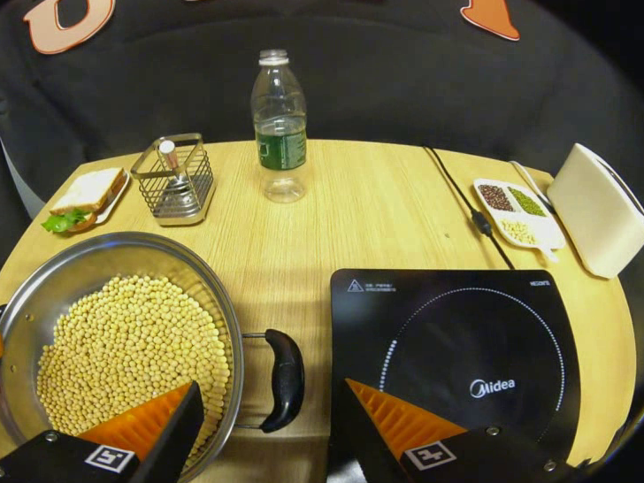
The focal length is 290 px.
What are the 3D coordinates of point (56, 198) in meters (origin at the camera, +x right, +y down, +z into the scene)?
(-0.486, -0.111, 0.350)

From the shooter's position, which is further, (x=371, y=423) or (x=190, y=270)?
(x=190, y=270)

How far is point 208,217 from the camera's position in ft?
1.06

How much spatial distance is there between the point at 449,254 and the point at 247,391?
0.26 metres

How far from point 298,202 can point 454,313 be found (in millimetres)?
232

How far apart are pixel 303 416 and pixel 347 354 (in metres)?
0.07

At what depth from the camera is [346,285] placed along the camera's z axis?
0.22 m

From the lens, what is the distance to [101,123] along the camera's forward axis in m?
0.41

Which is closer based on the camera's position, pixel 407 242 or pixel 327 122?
pixel 407 242

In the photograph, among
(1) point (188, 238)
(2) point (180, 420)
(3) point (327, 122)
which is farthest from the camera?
(3) point (327, 122)

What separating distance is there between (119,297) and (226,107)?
1.376 ft

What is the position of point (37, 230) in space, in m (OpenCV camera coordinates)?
(-0.454, -0.037, 0.285)

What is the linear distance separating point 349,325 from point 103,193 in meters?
0.37

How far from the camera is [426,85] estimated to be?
42.8 centimetres

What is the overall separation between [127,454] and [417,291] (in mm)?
225

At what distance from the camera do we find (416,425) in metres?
0.09

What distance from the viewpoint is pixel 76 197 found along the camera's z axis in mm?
287

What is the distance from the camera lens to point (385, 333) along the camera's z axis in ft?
0.63

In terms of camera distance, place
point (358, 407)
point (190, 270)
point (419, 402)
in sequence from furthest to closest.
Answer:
point (190, 270), point (419, 402), point (358, 407)

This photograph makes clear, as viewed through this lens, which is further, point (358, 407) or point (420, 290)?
point (420, 290)

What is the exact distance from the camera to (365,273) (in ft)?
0.76

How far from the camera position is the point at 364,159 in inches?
17.54

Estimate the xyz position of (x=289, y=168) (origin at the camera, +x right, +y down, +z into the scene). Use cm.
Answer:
(-3.4, -9.6, 31.4)
